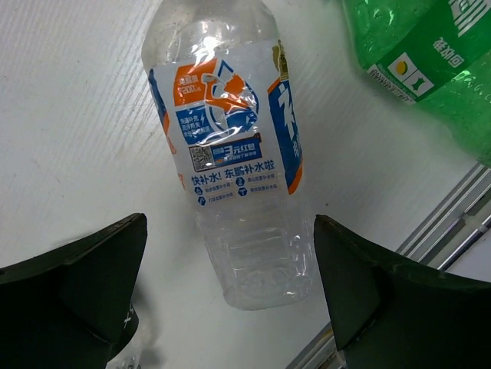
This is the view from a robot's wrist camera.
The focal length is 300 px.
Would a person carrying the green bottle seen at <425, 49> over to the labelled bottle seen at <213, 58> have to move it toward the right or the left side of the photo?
left
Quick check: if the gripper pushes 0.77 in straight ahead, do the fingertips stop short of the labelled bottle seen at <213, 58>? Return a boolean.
True
